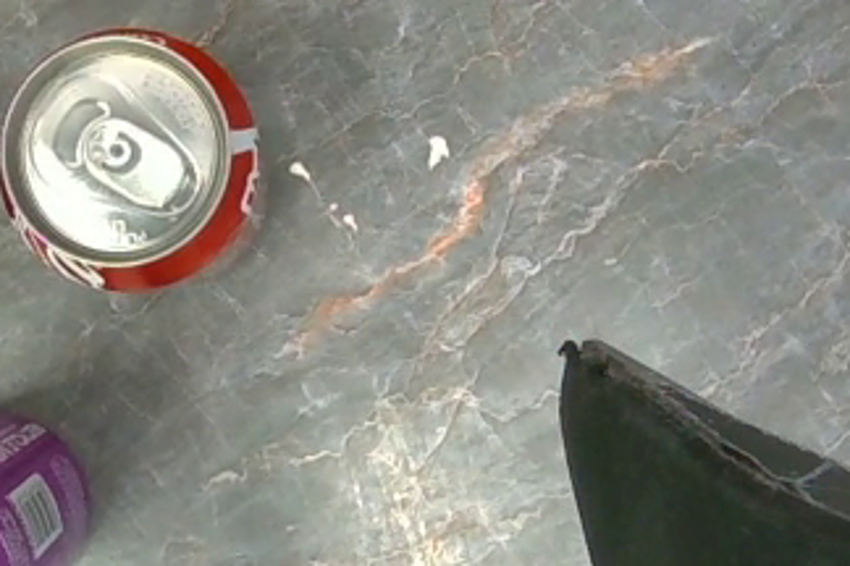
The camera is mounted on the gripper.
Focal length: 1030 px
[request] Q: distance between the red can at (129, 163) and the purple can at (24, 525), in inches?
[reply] around 4 in
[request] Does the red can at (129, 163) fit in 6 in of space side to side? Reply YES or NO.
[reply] YES
